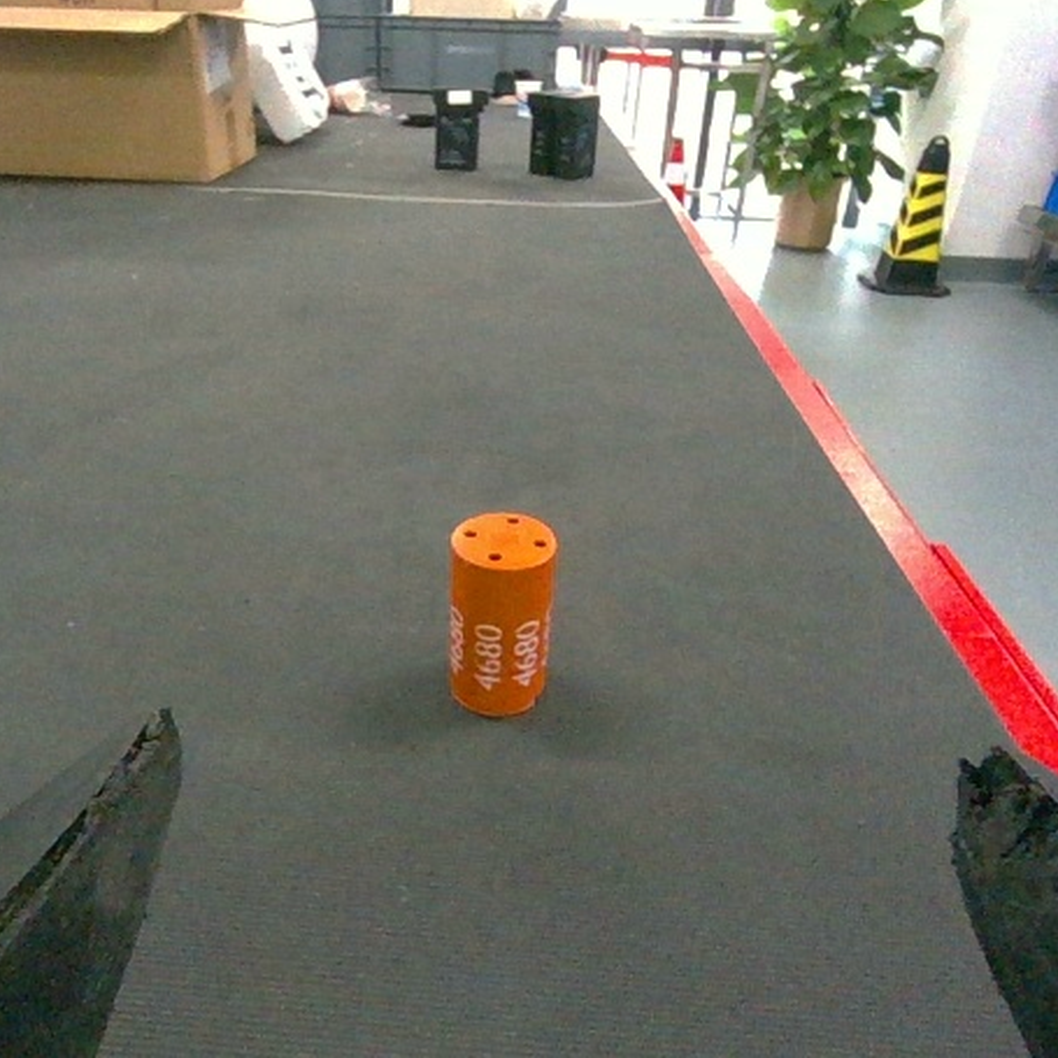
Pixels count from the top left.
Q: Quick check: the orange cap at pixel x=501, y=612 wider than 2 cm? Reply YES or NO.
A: YES.
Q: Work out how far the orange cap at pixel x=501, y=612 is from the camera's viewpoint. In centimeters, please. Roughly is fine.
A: 38 cm.
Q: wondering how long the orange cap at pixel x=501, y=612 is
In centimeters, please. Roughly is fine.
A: 9 cm.
